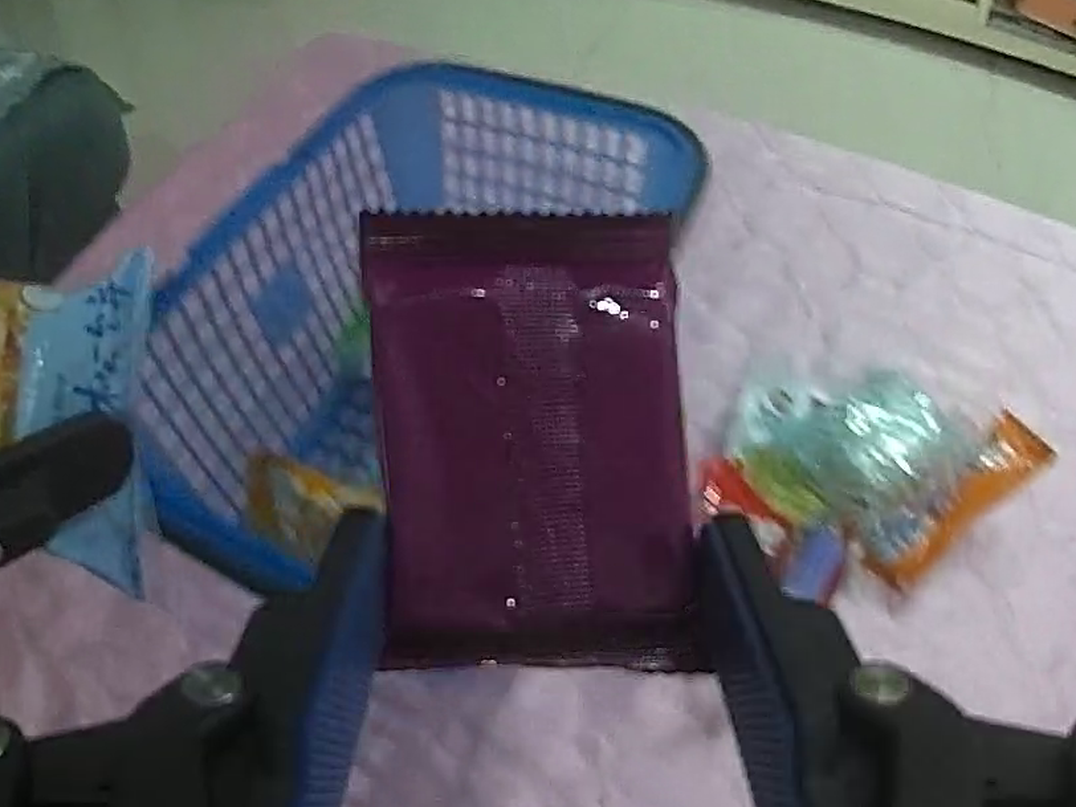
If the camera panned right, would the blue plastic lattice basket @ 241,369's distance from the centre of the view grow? yes
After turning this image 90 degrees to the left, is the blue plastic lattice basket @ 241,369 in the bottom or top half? bottom
